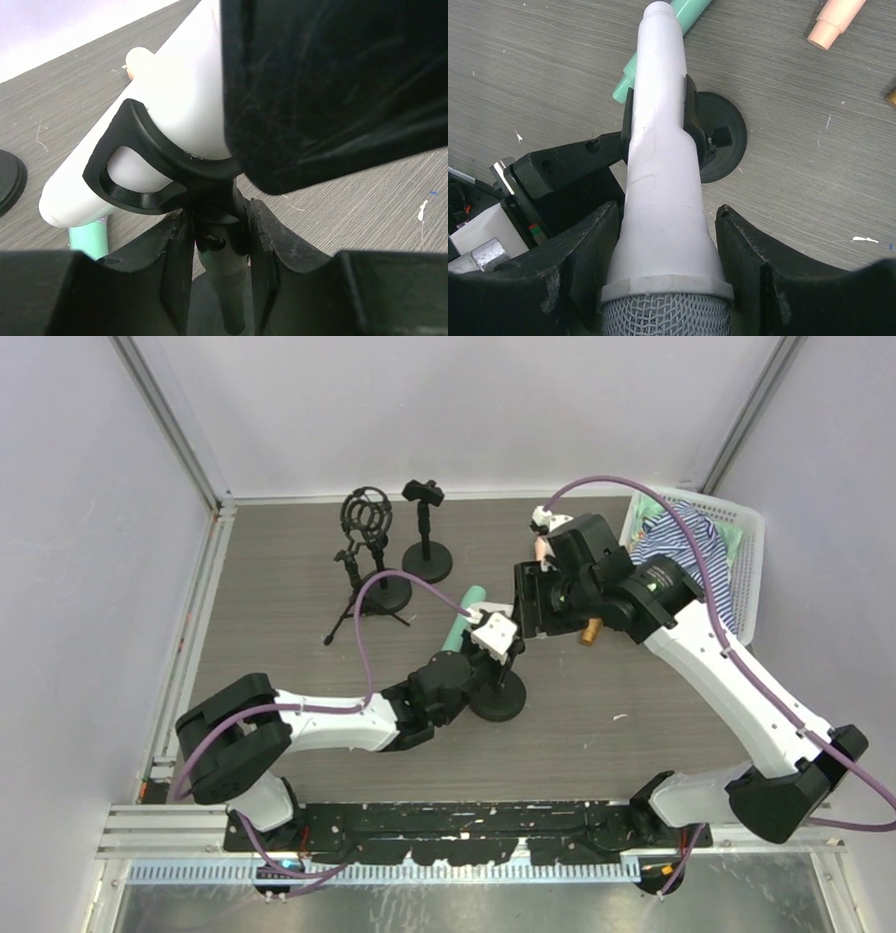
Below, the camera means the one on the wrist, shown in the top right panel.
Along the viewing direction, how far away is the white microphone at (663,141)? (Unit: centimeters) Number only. 13.4
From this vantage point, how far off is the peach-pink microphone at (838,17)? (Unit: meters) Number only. 0.290
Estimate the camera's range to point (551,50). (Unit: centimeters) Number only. 40.5
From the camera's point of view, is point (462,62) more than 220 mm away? yes
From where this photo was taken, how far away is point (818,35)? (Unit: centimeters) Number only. 30.2
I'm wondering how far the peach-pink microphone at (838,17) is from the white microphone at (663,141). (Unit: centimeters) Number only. 26.2
